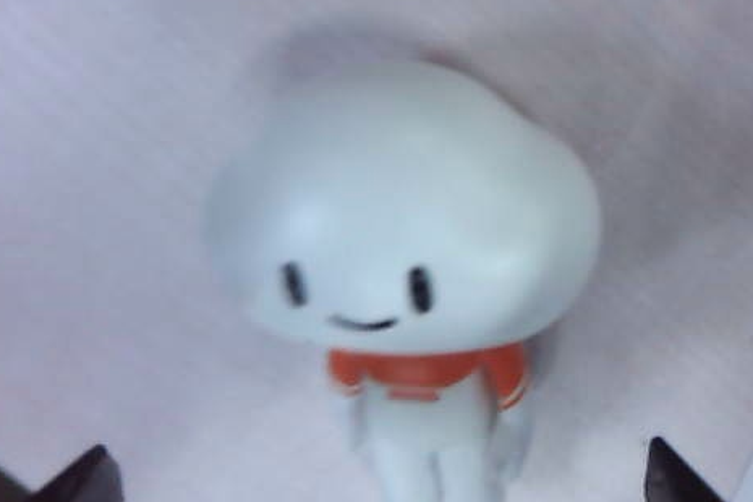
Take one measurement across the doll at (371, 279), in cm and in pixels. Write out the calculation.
Actual span ≈ 4.9 cm
Opposite edges: (210, 222), (534, 337)
Span in pixels = sqrt((534 - 210)^2 + (337 - 222)^2) = 344 px
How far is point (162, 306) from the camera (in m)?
0.15
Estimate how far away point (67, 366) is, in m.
0.16
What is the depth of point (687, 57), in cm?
11.4
